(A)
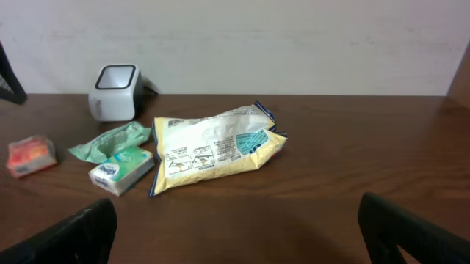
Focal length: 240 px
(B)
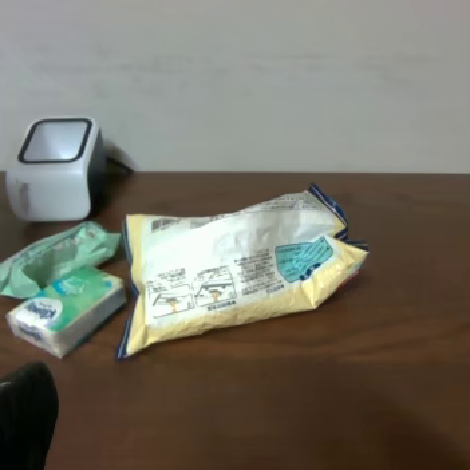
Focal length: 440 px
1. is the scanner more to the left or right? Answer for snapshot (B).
left
